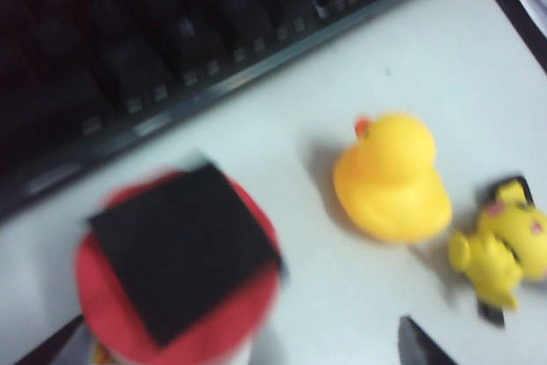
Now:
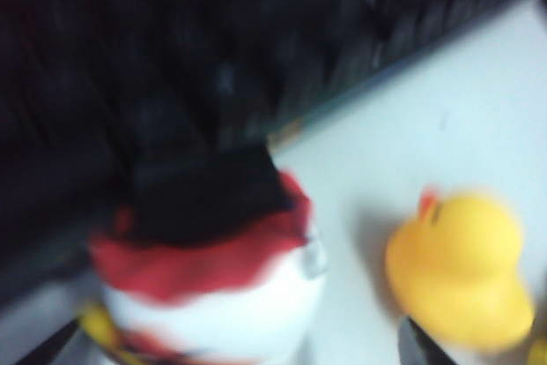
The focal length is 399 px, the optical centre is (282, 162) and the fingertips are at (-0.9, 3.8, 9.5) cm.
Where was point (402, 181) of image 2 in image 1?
[350, 116]
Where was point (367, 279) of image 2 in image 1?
[318, 197]
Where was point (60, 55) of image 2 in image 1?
[48, 7]
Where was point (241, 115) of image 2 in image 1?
[202, 55]
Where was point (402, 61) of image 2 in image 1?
[346, 12]
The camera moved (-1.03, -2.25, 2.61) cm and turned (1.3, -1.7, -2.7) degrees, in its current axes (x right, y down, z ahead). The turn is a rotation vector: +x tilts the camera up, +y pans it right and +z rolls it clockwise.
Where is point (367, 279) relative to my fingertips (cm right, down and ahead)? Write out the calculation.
In image 1: (318, 197)
Lens distortion: small
Without the rotation = (318, 197) rotated by (-1.3, 1.7, 2.7) degrees = (328, 208)
Shift in y = 208 - 279 = -71 px
Pixels from centre = 208 - 162 = 46 px
Depth = (focal length · move down - pixels from centre · move ahead) / shift = (399 · (-2.25) - 46 · 2.61) / (-71) = (-897.75 - 120.06) / (-71) = -1017.81 / (-71) = 14.3 cm
Right of the camera = (x - centre x) · depth / focal length = (367 - 282) · 14.3 / 399 = 3.0 cm
Down from the camera = (y - centre y) · depth / focal length = (279 - 162) · 14.3 / 399 = 4.2 cm
Offset = (right, down, depth) - fingertips = (3.0, 4.2, 14.3) - (-0.9, 3.8, 9.5) = (3.9, 0.4, 4.8) cm
Between the fingers? no
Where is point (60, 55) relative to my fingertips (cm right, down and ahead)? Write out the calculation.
In image 1: (48, 7)
Lens distortion: small
Without the rotation = (48, 7) rotated by (-1.3, 1.7, 2.7) degrees = (73, 9)
Shift in y = 9 - 55 = -46 px
Pixels from centre = 9 - 162 = -153 px
Depth = (focal length · move down - pixels from centre · move ahead) / shift = (399 · (-2.25) - (-153) · 2.61) / (-46) = (-897.75 - (-399.33)) / (-46) = -498.42 / (-46) = 10.8 cm
Right of the camera = (x - centre x) · depth / focal length = (60 - 282) · 10.8 / 399 = -6.0 cm
Down from the camera = (y - centre y) · depth / focal length = (55 - 162) · 10.8 / 399 = -2.9 cm
Offset = (right, down, depth) - fingertips = (-6.0, -2.9, 10.8) - (-0.9, 3.8, 9.5) = (-5.1, -6.7, 1.3) cm
Between the fingers? no
